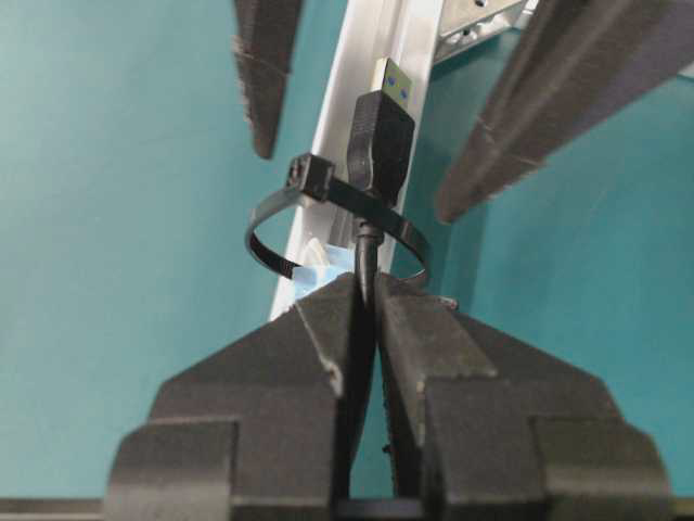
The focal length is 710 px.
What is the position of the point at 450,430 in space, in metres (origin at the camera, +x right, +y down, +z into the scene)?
(0.012, 0.017, 0.077)

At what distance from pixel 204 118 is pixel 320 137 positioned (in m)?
0.041

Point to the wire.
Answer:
[367,270]

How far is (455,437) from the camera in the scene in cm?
7.6

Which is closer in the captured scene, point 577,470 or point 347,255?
point 577,470

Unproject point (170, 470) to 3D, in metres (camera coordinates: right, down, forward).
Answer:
(-0.017, 0.020, 0.072)

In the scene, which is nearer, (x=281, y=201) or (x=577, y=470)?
(x=577, y=470)

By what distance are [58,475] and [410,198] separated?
133 millimetres

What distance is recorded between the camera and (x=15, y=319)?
0.663 feet

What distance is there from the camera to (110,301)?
0.207 m

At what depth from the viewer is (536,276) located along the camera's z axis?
227 mm

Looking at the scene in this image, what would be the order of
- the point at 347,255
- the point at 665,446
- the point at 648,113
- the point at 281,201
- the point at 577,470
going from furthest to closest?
the point at 648,113, the point at 665,446, the point at 347,255, the point at 281,201, the point at 577,470

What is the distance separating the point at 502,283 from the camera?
0.225m

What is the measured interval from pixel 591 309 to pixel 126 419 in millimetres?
147

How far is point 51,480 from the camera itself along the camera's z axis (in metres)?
0.191

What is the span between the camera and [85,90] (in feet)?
0.738

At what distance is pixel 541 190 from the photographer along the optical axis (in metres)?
0.236

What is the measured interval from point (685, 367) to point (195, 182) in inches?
6.55
